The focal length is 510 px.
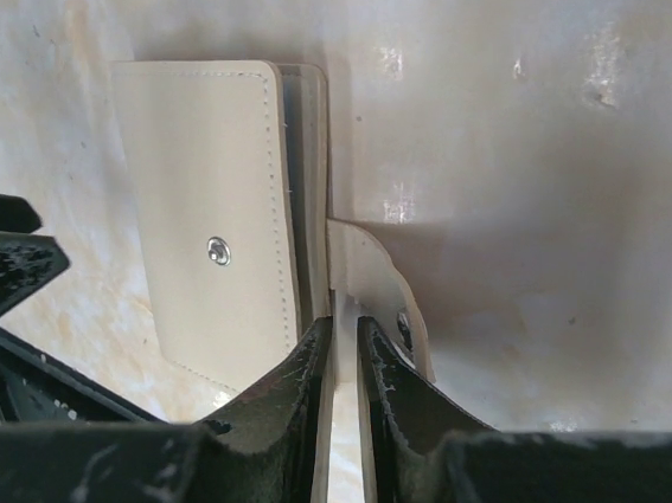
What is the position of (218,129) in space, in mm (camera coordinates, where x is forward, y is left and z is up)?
(140, 31, 33)

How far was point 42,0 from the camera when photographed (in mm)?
197

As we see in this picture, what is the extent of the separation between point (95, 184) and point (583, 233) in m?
0.191

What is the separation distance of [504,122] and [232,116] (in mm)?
69

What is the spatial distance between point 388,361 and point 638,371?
55 mm

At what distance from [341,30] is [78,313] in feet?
0.711

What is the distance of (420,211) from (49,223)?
207mm

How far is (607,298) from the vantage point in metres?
0.106

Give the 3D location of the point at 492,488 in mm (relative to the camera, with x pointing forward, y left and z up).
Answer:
(31, -10, -14)

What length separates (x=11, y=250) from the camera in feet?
0.527

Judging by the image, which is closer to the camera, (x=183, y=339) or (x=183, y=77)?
(x=183, y=77)

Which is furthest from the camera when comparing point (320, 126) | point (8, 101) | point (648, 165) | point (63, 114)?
point (8, 101)

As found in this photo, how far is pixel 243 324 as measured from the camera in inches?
6.40

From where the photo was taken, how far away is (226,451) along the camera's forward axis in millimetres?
39

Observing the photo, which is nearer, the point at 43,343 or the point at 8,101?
the point at 8,101

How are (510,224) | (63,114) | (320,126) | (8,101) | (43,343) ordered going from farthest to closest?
(43,343) > (8,101) > (63,114) > (320,126) > (510,224)

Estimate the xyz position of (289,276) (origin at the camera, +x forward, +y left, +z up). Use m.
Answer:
(0.143, 0.013, -0.007)

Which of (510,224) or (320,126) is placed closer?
(510,224)

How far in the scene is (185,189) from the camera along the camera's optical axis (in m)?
0.158

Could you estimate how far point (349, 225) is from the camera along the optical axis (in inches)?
5.52

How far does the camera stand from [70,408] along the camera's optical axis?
12.91 inches

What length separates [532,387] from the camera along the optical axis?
124 mm
